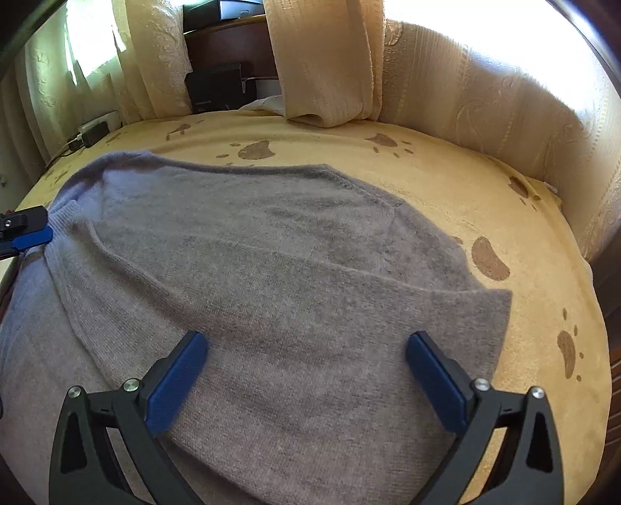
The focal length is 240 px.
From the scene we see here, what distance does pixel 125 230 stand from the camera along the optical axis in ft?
0.510

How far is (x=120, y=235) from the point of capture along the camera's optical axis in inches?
6.02

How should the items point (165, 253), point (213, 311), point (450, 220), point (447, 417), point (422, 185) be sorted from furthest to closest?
point (422, 185) → point (450, 220) → point (165, 253) → point (213, 311) → point (447, 417)

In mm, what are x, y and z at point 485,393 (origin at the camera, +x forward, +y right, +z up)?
(55, 62, -44)

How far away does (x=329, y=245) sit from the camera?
0.143 meters

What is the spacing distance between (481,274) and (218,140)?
0.307 meters

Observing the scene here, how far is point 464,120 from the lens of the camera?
226 mm

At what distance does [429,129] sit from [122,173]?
1.332 ft

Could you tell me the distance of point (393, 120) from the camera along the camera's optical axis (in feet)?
0.911

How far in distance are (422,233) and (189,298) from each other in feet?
0.501

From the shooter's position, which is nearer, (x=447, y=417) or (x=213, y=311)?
(x=447, y=417)

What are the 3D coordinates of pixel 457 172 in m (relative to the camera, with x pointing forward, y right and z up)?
(0.221, 0.177, 0.107)

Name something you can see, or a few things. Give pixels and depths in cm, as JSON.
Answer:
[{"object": "sweater", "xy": [252, 272], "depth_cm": 13.2}]

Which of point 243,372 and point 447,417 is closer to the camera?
point 447,417

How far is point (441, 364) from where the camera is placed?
76 millimetres

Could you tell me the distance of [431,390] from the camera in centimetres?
7.6

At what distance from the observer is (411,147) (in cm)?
24.6

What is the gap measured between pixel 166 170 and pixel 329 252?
19.8 cm
